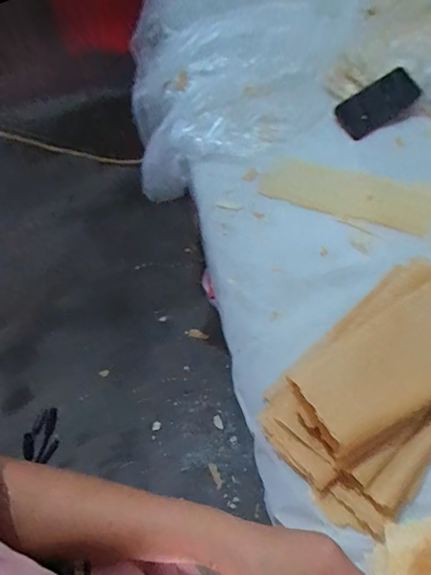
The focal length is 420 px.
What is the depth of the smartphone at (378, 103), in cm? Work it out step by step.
Opposite edges: (342, 128), (416, 82)
Real size across the view ≈ 16.4 cm
Apparent size = sqrt((416 - 342)^2 + (128 - 82)^2) = 87 px
Depth = focal length * real size / apparent size = 420 * 16.4 / 87 = 79.2 cm
